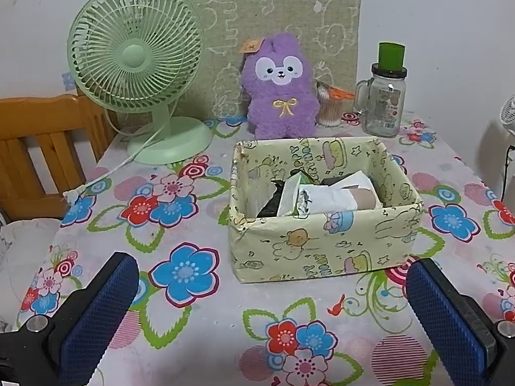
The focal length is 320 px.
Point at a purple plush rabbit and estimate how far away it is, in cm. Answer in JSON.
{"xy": [276, 77], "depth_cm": 58.9}
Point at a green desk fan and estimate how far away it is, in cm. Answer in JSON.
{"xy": [136, 39], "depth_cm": 40.5}
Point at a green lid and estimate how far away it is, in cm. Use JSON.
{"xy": [390, 56], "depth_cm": 55.5}
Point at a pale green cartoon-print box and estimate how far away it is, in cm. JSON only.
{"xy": [320, 245], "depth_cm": 30.5}
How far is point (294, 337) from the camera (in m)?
0.283
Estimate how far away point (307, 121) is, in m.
0.607
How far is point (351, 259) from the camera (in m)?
0.324
